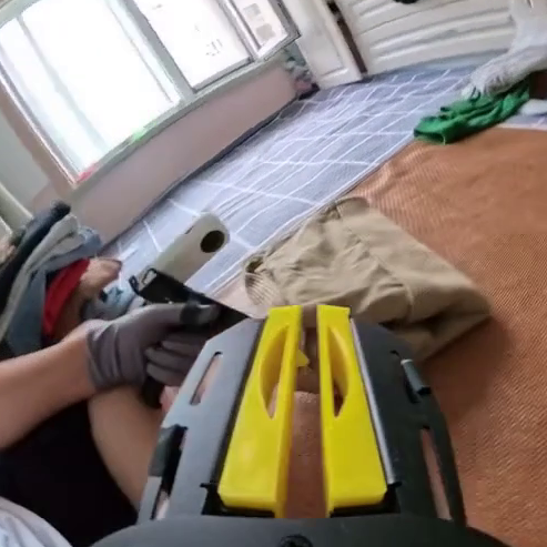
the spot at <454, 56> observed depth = 40.0 inches
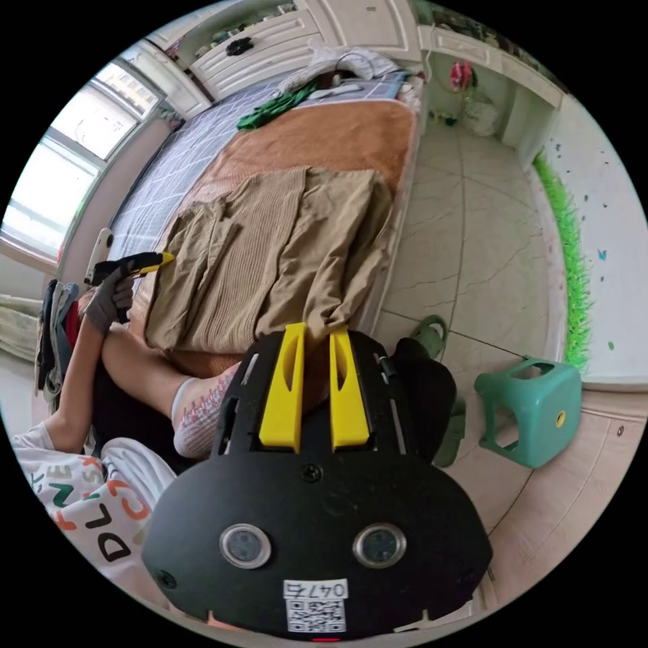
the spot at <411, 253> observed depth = 27.6 inches
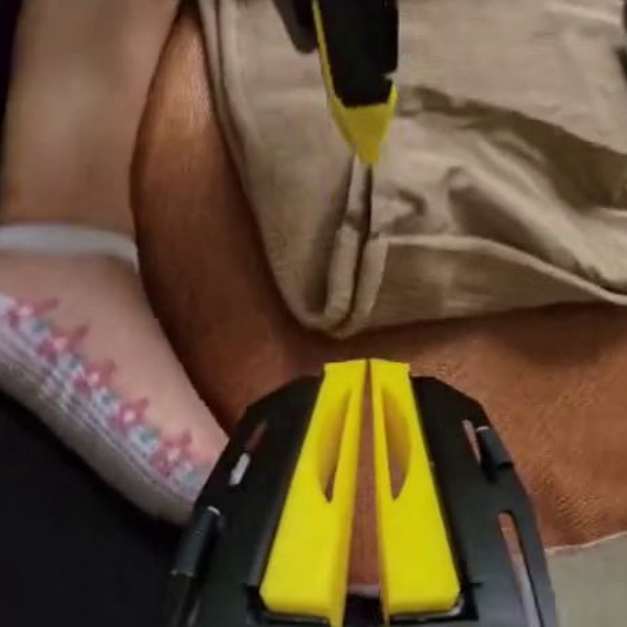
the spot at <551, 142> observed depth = 9.9 inches
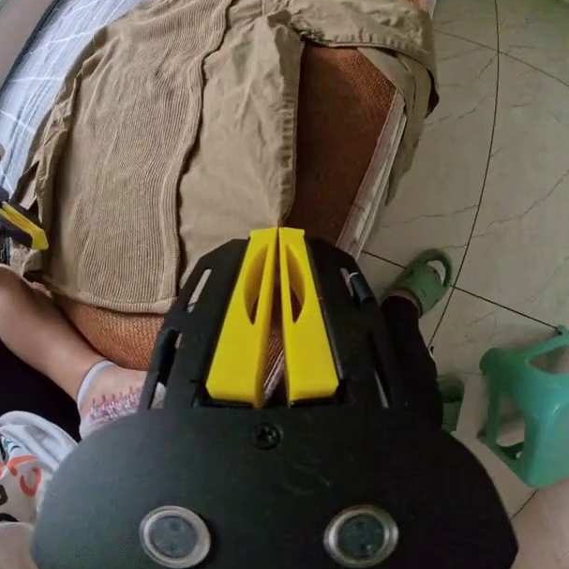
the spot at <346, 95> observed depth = 8.7 inches
